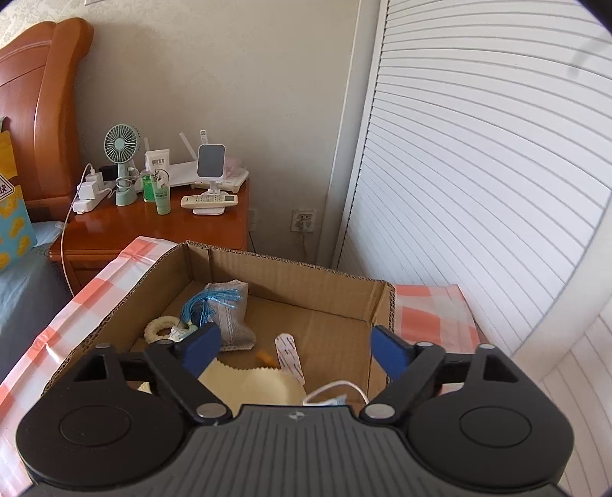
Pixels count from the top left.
Less than 5.5 inches from the camera: is that where the yellow cloth near (249, 386) is?
nope
Is the gap between the camera and the box near (291, 264) smaller than 6 inches?
nope
How do the grey sachet near (233, 325) and pixel (237, 122) compare, which is closer to the camera?
the grey sachet near (233, 325)
Tell me how far into the scene pixel (518, 360) sits, measured from the camera.
9.6 inches
Note to self: check how much farther pixel (75, 327) is from the camera than pixel (78, 376).
8.4 inches
How much distance lies between the grey sachet near (233, 325) and pixel (78, 376), point to point?
8.6 inches
Pixel (372, 157) — depth?
29.6 inches
